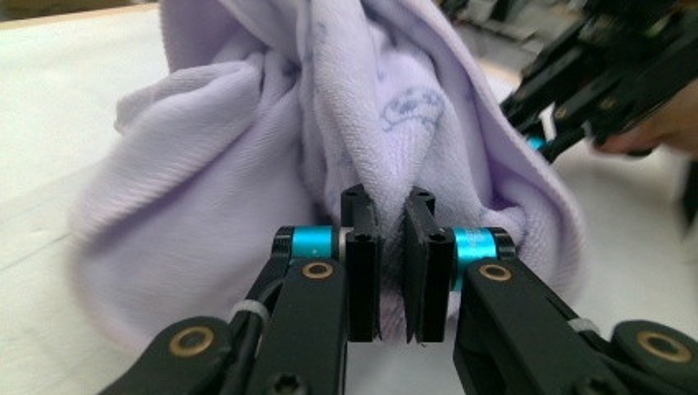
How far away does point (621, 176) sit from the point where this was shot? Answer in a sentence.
The distance between the camera and point (621, 176) comes out to 29 cm.
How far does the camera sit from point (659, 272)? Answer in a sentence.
From the lens, point (659, 272) is about 21 cm away.
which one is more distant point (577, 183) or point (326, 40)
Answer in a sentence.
As for point (577, 183) and point (326, 40), the farther away is point (577, 183).
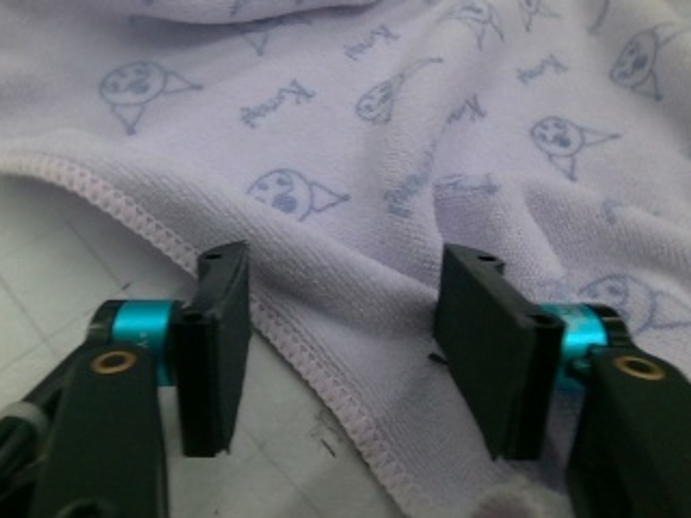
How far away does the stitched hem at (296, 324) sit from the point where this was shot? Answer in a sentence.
The distance between the camera and the stitched hem at (296, 324) comes out to 9 cm.
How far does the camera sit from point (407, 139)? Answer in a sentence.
From the lens, point (407, 139) is about 13 cm away.
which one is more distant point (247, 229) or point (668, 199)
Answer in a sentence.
As for point (247, 229) and point (668, 199), the farther away is point (668, 199).
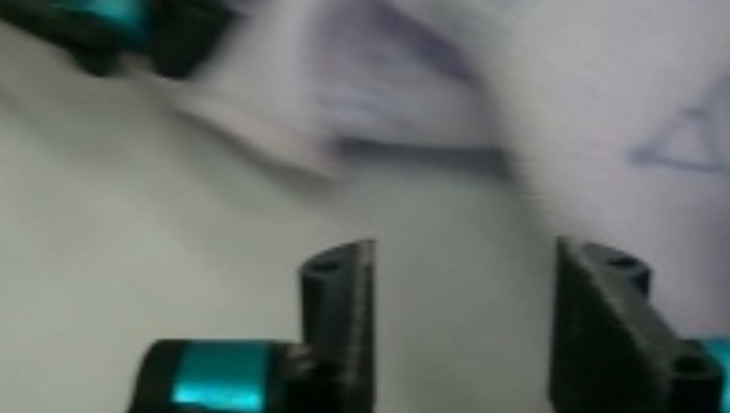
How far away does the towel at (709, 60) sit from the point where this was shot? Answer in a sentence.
The distance between the camera and the towel at (709, 60) comes out to 13 cm.
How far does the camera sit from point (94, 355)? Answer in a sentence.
From the lens, point (94, 355) is about 16 cm away.
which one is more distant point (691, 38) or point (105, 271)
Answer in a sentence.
As for point (691, 38) and point (105, 271), the farther away is point (105, 271).
